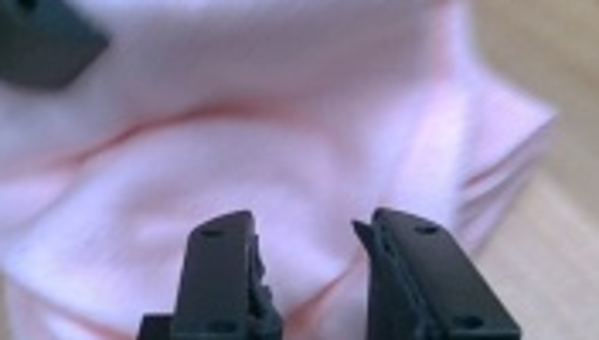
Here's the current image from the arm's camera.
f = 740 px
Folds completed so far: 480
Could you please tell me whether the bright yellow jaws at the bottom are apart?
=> The jaws at the bottom are black rather than yellow, and they are apart.
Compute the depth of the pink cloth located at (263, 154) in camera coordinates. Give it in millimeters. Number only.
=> 104
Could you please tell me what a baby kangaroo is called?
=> A joey
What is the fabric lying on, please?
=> The fabric is lying on a light, wood-like surface.
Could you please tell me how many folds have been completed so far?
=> 480 folds
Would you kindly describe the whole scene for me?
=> A pale pink cloth with folds and layered edges fills most of the view, lying on a light, wood-like surface. Two black gripper jaws reach in from the bottom, and part of a dark object shows at the top left. The picture is rather blurry.
